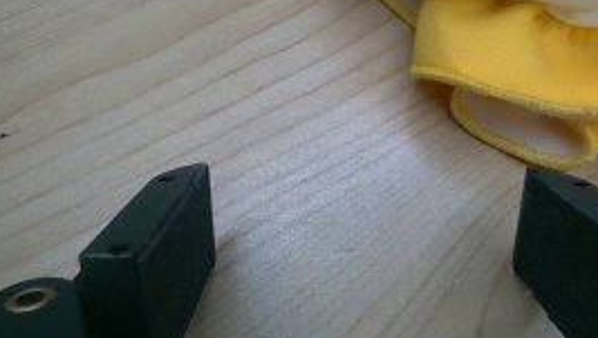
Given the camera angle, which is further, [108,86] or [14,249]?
[108,86]

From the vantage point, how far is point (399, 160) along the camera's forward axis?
4.62 inches

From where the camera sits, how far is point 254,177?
4.58 inches

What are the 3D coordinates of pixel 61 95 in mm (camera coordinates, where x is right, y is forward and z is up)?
(-62, 131, 19)

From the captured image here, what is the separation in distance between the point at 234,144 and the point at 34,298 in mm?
64

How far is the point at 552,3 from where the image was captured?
10.8 centimetres

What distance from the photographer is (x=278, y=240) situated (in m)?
0.11

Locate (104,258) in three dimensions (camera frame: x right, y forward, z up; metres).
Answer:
(-0.025, 0.063, -0.011)

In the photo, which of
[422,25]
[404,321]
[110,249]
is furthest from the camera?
[422,25]

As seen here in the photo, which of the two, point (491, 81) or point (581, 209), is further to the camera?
point (491, 81)

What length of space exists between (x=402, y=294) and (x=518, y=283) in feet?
0.08

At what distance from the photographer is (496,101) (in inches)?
4.46

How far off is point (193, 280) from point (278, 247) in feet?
0.10

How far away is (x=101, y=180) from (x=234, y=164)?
0.03 metres

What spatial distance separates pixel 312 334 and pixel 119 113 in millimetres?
74

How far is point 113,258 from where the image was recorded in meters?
0.06

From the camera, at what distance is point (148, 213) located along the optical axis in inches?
2.89

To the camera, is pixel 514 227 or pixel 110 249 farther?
pixel 514 227

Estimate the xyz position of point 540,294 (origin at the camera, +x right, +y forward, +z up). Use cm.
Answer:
(4.5, 8.7, -2.3)

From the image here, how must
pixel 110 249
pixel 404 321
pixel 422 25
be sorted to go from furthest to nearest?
pixel 422 25
pixel 404 321
pixel 110 249

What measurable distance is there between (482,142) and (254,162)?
57 mm

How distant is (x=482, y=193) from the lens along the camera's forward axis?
11.2cm

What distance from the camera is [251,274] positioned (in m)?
0.10
